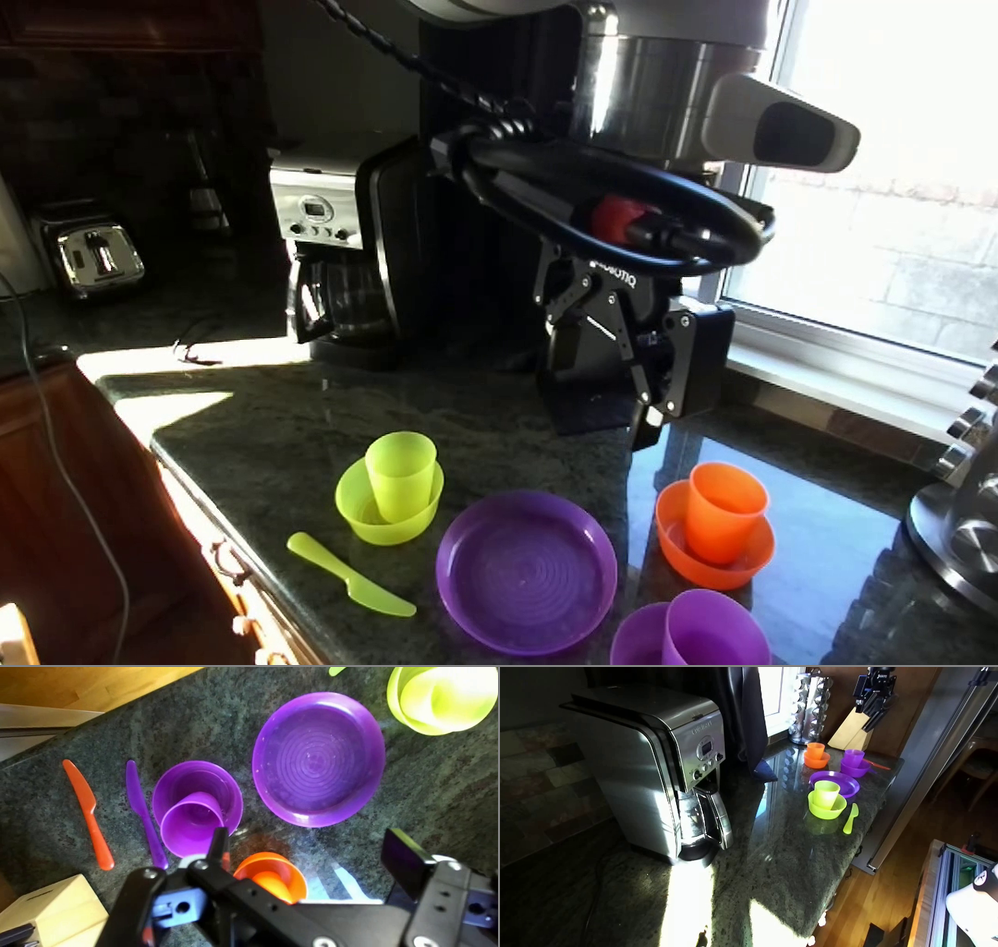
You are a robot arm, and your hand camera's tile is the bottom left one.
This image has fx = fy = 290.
Q: To pick up the round purple plate at (317, 760), how wide is it across (centimetres)?
A: Around 18.6 centimeters
Q: Along the viewing direction, how far away is the purple knife at (137, 801) (centimetres)?
A: Around 41.7 centimeters
Q: Camera-to-orange knife at (88, 801) range (centimetres)?
A: Around 41.5 centimeters
